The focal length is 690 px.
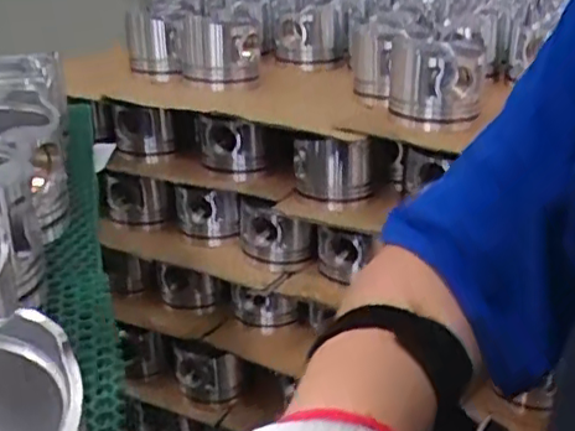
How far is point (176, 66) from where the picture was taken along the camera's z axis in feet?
3.40

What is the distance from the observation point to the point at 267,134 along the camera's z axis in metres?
0.93

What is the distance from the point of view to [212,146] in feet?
3.02

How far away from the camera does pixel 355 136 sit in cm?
79.4

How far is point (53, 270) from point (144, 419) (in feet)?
1.95

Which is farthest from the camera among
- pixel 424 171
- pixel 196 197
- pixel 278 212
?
pixel 196 197

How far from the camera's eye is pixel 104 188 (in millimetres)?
1021

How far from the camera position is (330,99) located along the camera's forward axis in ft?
3.50

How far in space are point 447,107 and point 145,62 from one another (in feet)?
1.60

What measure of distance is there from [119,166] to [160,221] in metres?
0.11

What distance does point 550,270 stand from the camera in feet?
0.91

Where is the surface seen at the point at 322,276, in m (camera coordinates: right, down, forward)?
(0.046, 0.080, 0.896)

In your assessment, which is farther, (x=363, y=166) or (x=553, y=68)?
(x=363, y=166)

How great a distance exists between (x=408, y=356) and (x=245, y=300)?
0.70m

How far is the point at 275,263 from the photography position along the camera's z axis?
93.9 cm

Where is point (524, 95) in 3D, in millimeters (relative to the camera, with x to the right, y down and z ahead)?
(102, -51, 292)

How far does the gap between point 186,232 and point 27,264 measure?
22.42 inches

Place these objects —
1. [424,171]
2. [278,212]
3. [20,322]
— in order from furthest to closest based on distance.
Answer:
[278,212] > [424,171] > [20,322]

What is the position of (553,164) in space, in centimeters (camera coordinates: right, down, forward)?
(10.5, -2.0, 26.7)

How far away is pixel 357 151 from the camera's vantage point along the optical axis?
0.82 meters

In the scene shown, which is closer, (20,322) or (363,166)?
(20,322)

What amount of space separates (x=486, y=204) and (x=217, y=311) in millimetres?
784

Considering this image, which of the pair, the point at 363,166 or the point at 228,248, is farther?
the point at 228,248
